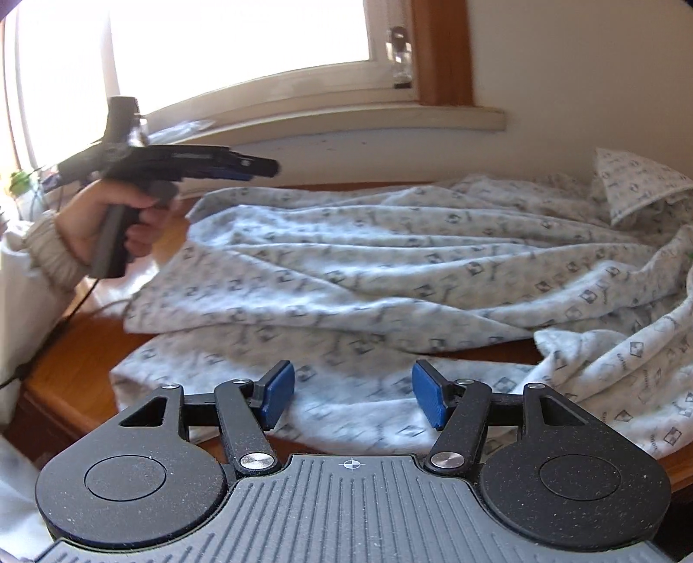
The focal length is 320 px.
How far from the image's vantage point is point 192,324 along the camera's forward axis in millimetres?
207

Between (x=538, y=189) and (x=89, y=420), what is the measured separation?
0.468 meters

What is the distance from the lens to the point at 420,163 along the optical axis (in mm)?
419

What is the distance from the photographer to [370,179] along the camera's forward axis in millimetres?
446

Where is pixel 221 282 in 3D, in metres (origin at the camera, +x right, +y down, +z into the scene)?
(-0.096, -0.012, 0.224)

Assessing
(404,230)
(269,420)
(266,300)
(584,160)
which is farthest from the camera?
(584,160)

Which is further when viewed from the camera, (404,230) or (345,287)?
(404,230)

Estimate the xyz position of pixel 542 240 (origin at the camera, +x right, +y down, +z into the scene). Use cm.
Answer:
(16.3, -5.0, 24.3)

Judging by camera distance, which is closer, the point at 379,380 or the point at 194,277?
the point at 379,380

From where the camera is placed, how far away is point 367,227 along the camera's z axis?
285 millimetres

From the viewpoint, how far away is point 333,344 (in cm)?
19.0

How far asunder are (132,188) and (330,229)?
19.2cm

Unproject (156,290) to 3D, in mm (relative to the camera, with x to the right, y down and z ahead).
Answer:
(-158, -6, 227)

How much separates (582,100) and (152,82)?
31.52 inches

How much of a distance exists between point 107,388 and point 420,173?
1.461ft

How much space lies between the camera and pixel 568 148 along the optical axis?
0.352m

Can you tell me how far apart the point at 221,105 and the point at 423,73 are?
0.381 meters

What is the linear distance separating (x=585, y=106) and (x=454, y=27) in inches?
8.43

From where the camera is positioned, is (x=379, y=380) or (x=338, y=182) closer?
(x=379, y=380)

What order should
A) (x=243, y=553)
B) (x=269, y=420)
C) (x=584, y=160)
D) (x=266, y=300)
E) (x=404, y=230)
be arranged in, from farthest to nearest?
(x=584, y=160), (x=404, y=230), (x=266, y=300), (x=269, y=420), (x=243, y=553)

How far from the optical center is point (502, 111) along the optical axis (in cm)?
34.8

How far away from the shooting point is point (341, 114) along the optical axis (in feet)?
1.308

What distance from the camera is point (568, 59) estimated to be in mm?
282
